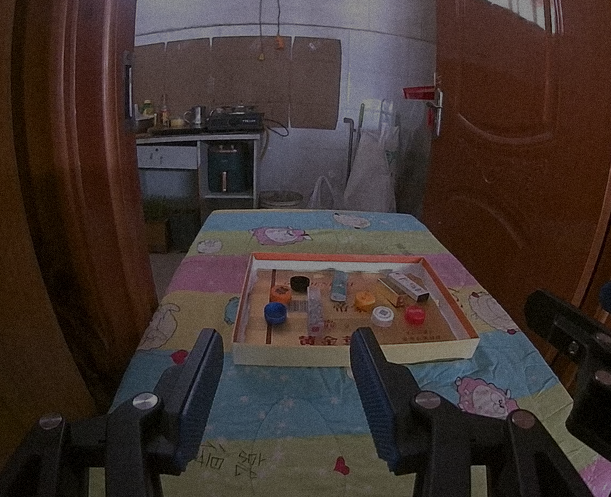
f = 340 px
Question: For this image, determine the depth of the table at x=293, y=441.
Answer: The table at x=293, y=441 is at a depth of 0.27 meters.

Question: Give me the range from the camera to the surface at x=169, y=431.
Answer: The surface at x=169, y=431 sits 0.07 meters from the camera.

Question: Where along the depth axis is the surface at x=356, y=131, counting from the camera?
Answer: Measured from the camera, the surface at x=356, y=131 is 2.21 meters away.

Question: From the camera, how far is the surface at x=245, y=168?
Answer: Along the camera's viewing axis, the surface at x=245, y=168 is 1.91 meters out.

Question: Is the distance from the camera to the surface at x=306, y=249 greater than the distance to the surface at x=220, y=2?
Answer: no

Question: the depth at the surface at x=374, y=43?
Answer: The surface at x=374, y=43 has a depth from the camera of 2.00 meters.

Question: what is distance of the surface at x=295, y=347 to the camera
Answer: The surface at x=295, y=347 sits 0.35 meters from the camera.

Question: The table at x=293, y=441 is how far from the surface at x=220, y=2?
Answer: Taking depth into account, the surface at x=220, y=2 and the table at x=293, y=441 are 2.50 meters apart.

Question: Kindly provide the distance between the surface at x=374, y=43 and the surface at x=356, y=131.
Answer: The straight-line distance between the surface at x=374, y=43 and the surface at x=356, y=131 is 0.68 meters.

